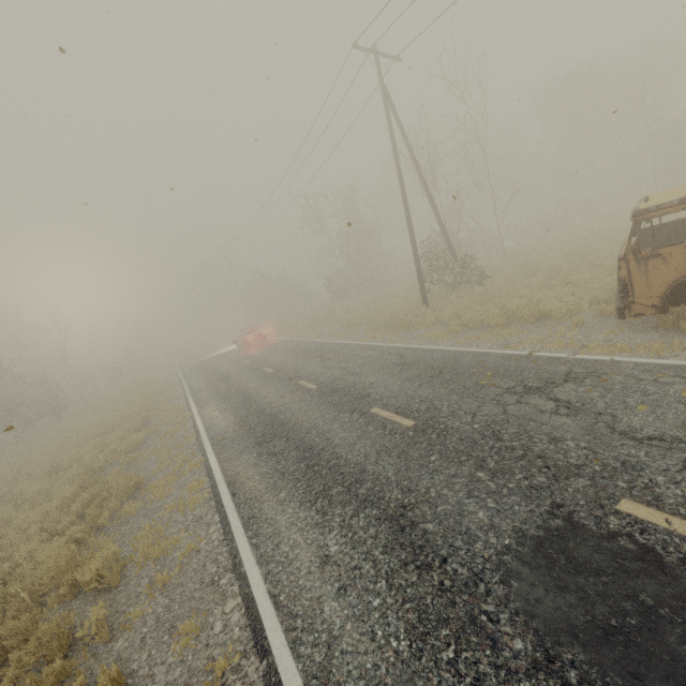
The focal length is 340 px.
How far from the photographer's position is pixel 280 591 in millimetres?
4375

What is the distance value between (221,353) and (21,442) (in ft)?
47.7

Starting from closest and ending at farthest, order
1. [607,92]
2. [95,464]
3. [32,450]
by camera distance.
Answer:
1. [95,464]
2. [32,450]
3. [607,92]

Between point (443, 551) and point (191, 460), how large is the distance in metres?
8.26

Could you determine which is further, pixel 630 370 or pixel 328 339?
pixel 328 339

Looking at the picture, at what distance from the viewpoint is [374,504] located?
511 cm

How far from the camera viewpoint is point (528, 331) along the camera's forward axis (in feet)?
32.4

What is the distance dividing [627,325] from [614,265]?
5850 millimetres

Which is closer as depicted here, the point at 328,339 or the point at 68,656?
the point at 68,656

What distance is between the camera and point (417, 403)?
299 inches

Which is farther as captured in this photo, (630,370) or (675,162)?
(675,162)

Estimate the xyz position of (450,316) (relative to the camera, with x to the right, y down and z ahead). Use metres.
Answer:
(4.28, -1.04, 13.64)

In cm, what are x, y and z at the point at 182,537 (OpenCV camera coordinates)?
(-307, 372, 656)

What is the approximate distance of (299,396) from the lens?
36.2ft

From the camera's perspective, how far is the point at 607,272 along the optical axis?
11.9m

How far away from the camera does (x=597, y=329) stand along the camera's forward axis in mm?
8414

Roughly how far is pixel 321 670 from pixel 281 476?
12.3 ft

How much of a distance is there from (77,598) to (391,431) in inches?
248

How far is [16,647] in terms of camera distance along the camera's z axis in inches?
208

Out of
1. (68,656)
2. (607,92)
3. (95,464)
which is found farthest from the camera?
(607,92)

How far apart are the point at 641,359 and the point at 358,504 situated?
575 cm

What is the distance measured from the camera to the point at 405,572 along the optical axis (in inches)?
154
